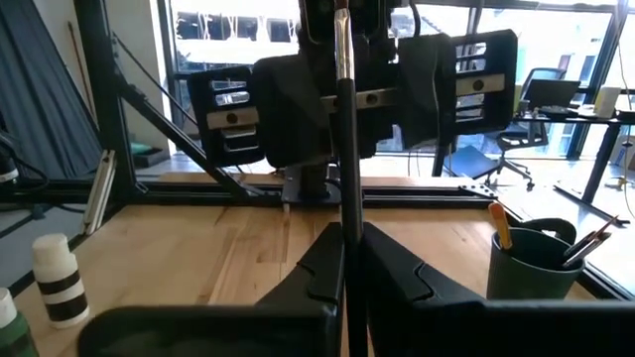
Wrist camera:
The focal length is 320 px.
Question: i need the depth for the spot at pixel x=211, y=30
Answer: Depth: 3.3 m.

Question: i need the depth for the spot at pixel x=568, y=208
Answer: Depth: 2.7 m.

Question: i need the depth for the spot at pixel x=400, y=212
Answer: Depth: 0.6 m.

Question: i need the depth for the spot at pixel x=471, y=163
Answer: Depth: 3.3 m.

Question: i need the depth for the spot at pixel x=378, y=185
Answer: Depth: 0.7 m.

Question: i need the depth for the spot at pixel x=26, y=95
Answer: Depth: 2.2 m.

